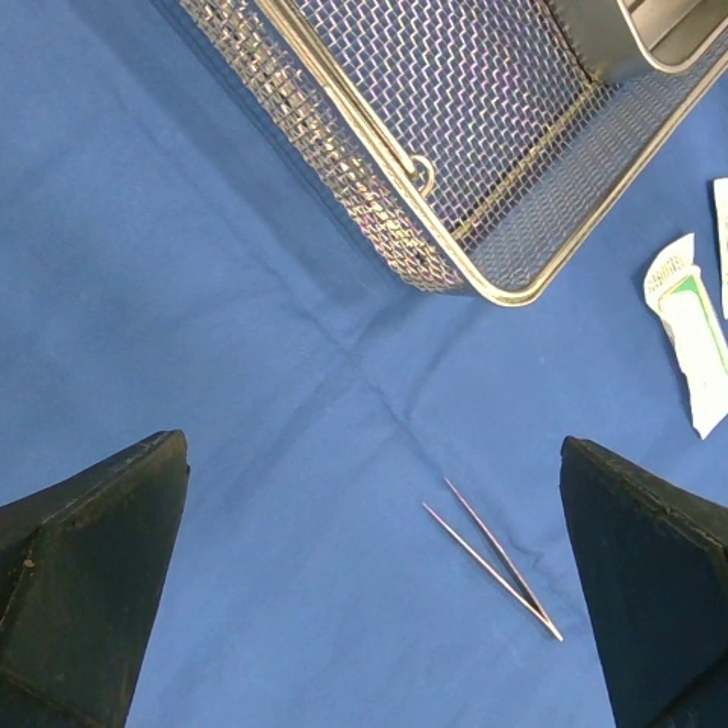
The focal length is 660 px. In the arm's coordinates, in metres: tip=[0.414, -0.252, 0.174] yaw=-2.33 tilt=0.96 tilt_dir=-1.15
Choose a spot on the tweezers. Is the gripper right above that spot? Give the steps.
Tweezers: at (522, 595)
Spot straight below the gripper: (211, 405)
Offset right in the picture ≈ 0.177 m
Offset up in the picture ≈ -0.115 m
Picture right, in the arm's axes = (cos(yaw), sin(yaw)) = (cos(-2.33), sin(-2.33)) = (-0.688, -0.725)
Picture up, in the arm's axes = (-sin(yaw), cos(yaw)) = (0.725, -0.688)
Move = offset right × picture right + offset up × picture up = 0.177 × (-0.688, -0.725) + (-0.115) × (0.725, -0.688) = (-0.205, -0.049) m
New position = tip + move = (0.414, -0.252) + (-0.205, -0.049) = (0.209, -0.301) m
Length of the move = √((-0.205)² + (-0.049)²) = 0.211 m
Lined up (within 0.02 m)? 0.211 ≥ 0.02, so no
